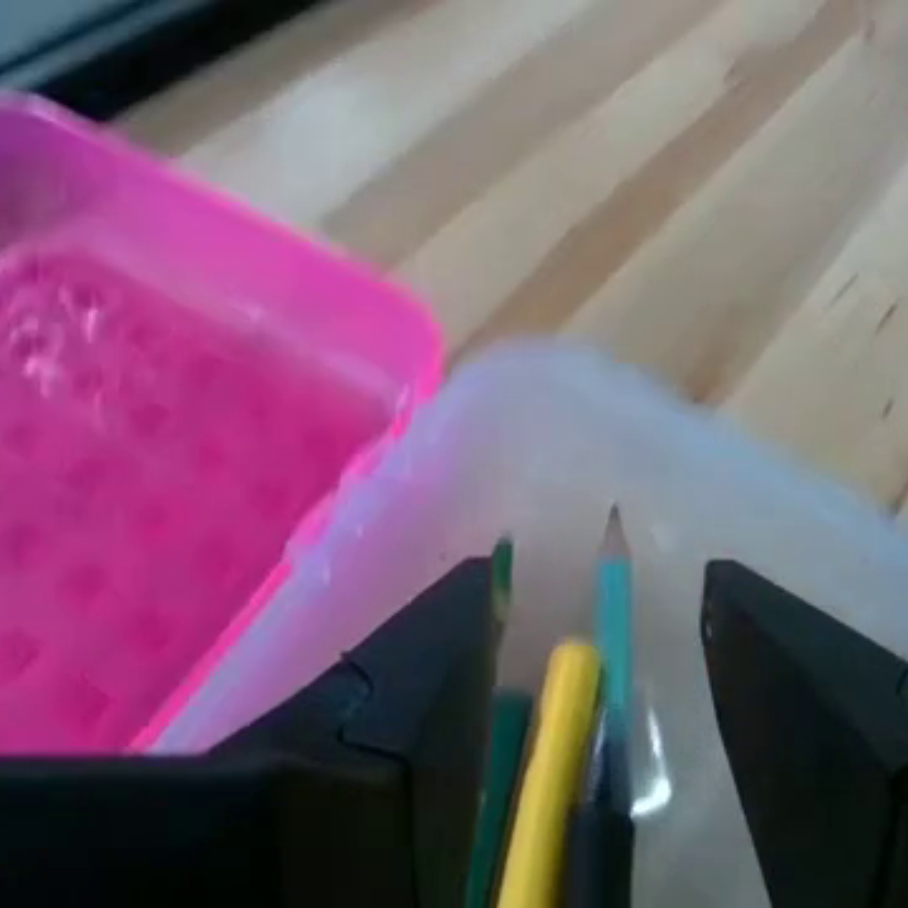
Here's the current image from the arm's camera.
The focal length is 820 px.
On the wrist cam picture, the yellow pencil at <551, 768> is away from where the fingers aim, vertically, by 0.039 m down.
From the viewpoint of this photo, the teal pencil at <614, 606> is 0.160 m away.
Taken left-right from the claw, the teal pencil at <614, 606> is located 0.005 m to the right.
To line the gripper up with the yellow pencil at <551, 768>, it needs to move 0.008 m to the left.
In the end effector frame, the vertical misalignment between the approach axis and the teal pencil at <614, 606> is 0.026 m down.
